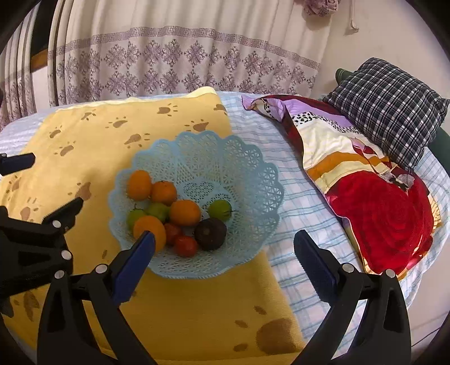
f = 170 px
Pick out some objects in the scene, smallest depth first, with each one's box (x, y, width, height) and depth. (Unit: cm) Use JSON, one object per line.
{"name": "orange fruit", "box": [133, 216, 33, 36], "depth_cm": 16.2}
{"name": "red tomato", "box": [175, 236, 23, 21], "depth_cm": 17.2}
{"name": "green fruit", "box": [126, 209, 20, 22], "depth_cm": 17.8}
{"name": "dark purple fruit", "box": [194, 218, 33, 33], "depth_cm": 18.4}
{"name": "red tomato", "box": [164, 223, 19, 23], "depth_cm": 18.6}
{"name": "orange fruit", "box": [169, 200, 32, 26], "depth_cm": 19.5}
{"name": "green fruit", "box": [145, 203, 25, 20], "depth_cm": 20.1}
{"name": "orange fruit", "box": [127, 170, 25, 31], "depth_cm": 20.2}
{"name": "green fruit", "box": [208, 199, 24, 23], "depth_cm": 20.9}
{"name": "orange fruit", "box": [151, 181, 26, 25], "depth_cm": 22.0}
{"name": "light blue plastic basket", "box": [109, 131, 175, 148], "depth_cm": 27.8}

